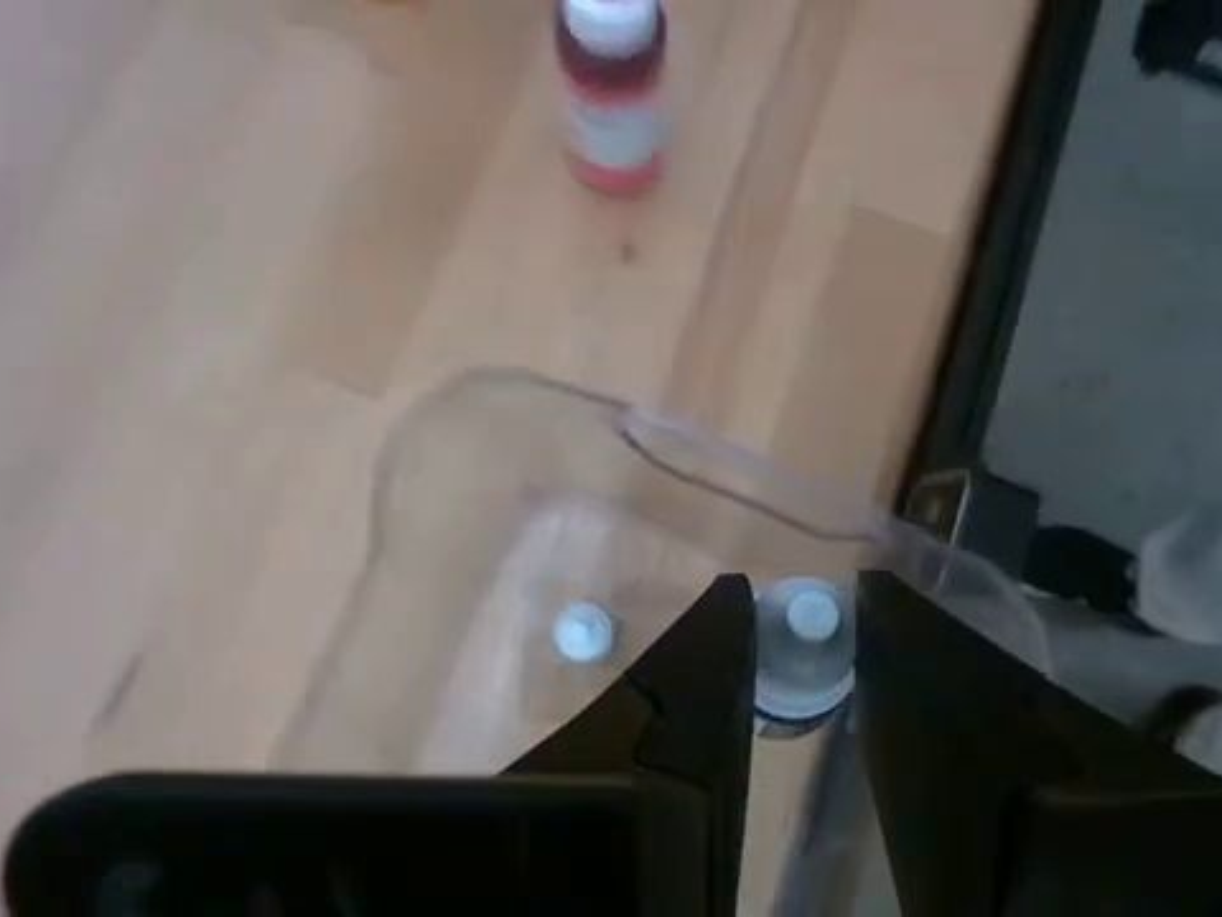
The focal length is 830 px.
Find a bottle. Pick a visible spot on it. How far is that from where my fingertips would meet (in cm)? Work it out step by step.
Where the fingertips would meet: at (776, 611), depth: about 11.0 cm
Bottle: at (622, 75), depth: about 25.4 cm
Ahead = object depth - fingertip depth = 25.4 - 11.0 = 14.4 cm
Right of the fingertips: about -3.4 cm
Down from the fingertips: about -14.0 cm
Straight-line distance = sqrt(ahead^2 + right^2 + down^2) = sqrt(14.4^2 + (-3.4)^2 + (-14.0)^2) = 20.4 cm
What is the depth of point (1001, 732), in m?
0.064
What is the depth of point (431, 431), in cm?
30.3
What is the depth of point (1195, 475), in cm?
117.5
